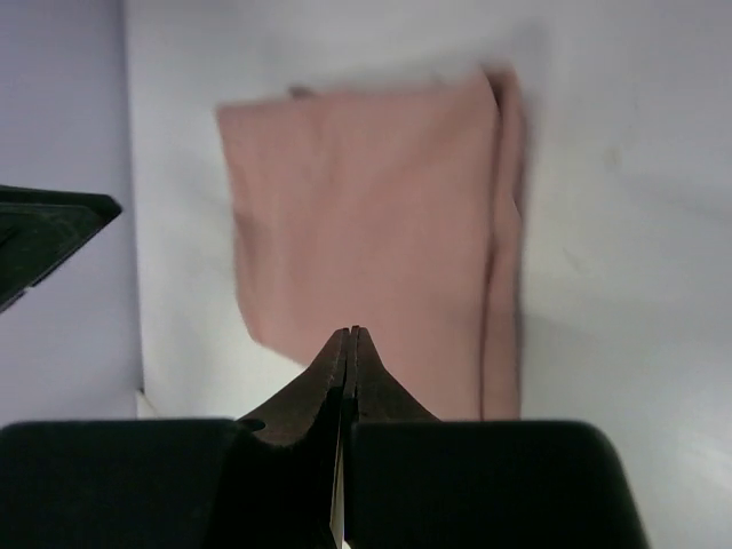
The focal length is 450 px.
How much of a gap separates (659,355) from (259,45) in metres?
0.358

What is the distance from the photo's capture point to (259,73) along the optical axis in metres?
0.375

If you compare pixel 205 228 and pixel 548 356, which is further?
pixel 205 228

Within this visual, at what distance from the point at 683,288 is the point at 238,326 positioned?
0.395 meters

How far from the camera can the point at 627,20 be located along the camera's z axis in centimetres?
18.4

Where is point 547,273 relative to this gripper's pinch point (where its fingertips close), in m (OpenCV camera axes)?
(0.095, -0.021, 0.076)

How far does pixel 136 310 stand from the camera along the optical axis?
2.490 ft

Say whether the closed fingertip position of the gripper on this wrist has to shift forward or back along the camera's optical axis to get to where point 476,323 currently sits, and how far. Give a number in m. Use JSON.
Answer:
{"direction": "forward", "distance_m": 0.107}

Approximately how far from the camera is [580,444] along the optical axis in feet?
0.108

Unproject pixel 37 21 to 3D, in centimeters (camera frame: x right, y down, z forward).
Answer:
(-40.8, -31.7, 55.3)

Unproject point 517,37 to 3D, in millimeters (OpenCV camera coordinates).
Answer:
(73, -117, 218)

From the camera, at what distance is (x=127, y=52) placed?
0.581 meters

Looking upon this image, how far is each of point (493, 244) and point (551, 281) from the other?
3.7 centimetres

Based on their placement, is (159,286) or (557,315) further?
(159,286)

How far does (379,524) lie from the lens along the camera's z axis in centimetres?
2.9

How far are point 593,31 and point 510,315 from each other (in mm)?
137

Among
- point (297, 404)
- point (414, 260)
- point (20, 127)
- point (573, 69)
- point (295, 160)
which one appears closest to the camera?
point (297, 404)

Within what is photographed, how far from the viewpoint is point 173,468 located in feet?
0.105

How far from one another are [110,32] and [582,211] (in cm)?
66.9

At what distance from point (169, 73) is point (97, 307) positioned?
41.3cm

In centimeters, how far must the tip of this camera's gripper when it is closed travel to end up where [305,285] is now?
22.3

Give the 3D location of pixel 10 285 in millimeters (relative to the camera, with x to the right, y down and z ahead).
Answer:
(-181, 4, 226)

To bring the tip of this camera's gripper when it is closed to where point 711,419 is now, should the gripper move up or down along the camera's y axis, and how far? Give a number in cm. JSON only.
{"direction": "down", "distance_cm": 3.9}

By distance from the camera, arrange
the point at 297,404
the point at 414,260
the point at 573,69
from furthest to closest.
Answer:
the point at 414,260 → the point at 573,69 → the point at 297,404

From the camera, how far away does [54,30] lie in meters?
0.566

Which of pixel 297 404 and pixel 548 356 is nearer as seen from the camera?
pixel 297 404

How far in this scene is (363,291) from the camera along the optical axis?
0.320 meters
